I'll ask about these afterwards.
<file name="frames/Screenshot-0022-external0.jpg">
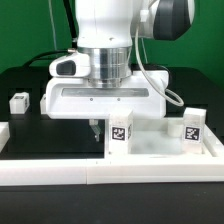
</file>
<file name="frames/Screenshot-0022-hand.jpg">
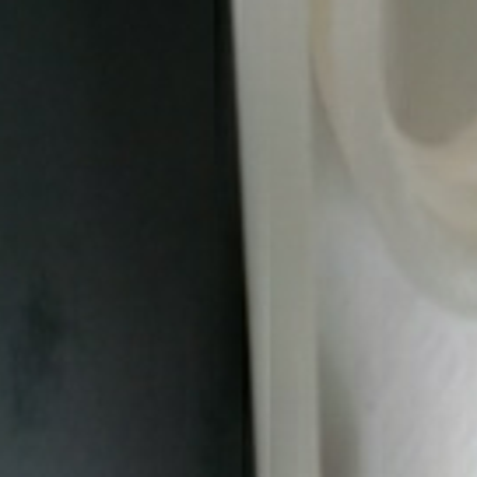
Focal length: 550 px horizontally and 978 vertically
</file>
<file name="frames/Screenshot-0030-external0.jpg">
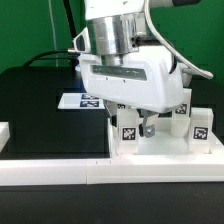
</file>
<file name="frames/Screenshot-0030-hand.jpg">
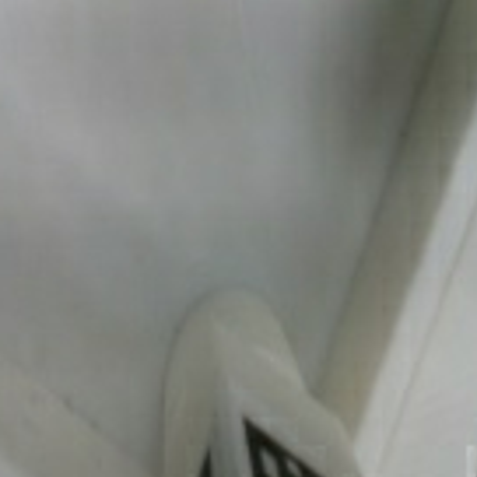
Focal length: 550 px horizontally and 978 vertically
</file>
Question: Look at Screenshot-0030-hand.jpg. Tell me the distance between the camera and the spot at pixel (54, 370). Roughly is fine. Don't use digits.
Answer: thirteen centimetres

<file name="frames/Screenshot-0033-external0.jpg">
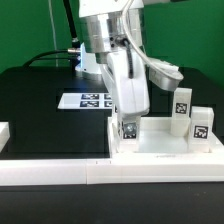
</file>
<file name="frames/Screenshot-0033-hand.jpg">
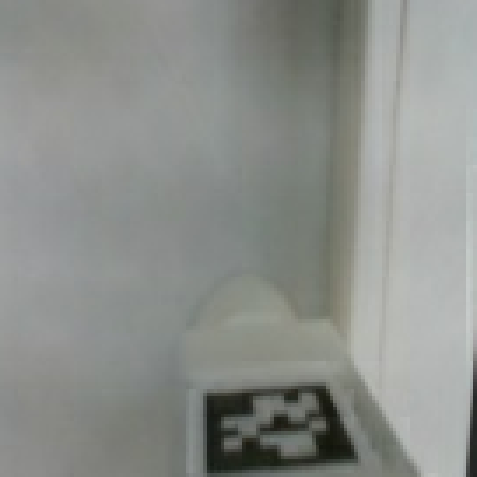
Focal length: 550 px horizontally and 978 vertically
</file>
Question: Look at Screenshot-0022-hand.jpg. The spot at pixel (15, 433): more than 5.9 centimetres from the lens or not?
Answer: yep

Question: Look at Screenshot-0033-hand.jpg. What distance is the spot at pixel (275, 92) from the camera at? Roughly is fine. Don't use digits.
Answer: fourteen centimetres

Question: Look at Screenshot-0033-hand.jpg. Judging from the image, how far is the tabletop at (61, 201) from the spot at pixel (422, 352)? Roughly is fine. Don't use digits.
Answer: nine centimetres

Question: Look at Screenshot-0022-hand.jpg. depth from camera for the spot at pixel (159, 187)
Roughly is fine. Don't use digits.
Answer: eight centimetres

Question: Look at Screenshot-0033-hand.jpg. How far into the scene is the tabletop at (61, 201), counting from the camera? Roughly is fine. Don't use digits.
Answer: fourteen centimetres

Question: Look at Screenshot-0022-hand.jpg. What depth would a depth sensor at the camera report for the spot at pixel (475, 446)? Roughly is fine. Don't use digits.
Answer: nine centimetres

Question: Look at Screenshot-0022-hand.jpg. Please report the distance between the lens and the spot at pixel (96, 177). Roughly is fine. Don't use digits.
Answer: eight centimetres

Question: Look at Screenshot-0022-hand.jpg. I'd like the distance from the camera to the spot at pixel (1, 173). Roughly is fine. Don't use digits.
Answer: eight centimetres

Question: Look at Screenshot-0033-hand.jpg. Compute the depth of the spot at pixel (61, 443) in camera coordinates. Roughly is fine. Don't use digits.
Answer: fourteen centimetres

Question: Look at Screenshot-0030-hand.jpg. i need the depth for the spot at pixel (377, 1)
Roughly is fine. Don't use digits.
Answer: thirteen centimetres

